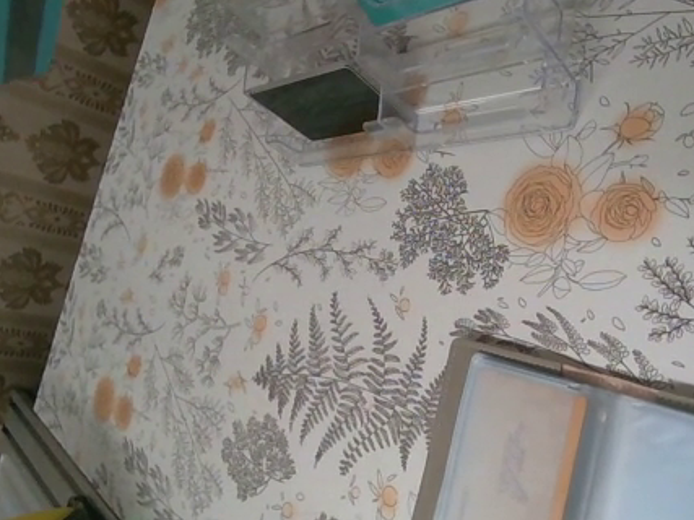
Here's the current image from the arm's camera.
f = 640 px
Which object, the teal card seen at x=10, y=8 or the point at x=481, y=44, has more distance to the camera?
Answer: Between the teal card seen at x=10, y=8 and the point at x=481, y=44, the more distant from the lens is the point at x=481, y=44.
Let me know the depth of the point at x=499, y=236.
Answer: In camera coordinates, the point at x=499, y=236 has a depth of 30.7 centimeters.
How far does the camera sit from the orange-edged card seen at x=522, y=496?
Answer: From the lens, the orange-edged card seen at x=522, y=496 is about 25.7 centimeters away.
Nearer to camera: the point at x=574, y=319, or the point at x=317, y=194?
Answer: Comparing how far the point at x=574, y=319 and the point at x=317, y=194 are from the camera, the nearer is the point at x=574, y=319.
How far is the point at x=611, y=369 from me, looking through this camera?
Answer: In camera coordinates, the point at x=611, y=369 has a depth of 25.3 centimeters.
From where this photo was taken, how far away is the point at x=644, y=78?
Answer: Looking through the camera, the point at x=644, y=78 is about 27.0 centimeters away.
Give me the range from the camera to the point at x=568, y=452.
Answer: The depth of the point at x=568, y=452 is 24.7 centimeters.
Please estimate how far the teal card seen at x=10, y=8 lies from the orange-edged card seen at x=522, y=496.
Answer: The distance separating the teal card seen at x=10, y=8 and the orange-edged card seen at x=522, y=496 is roughly 26.4 centimeters.
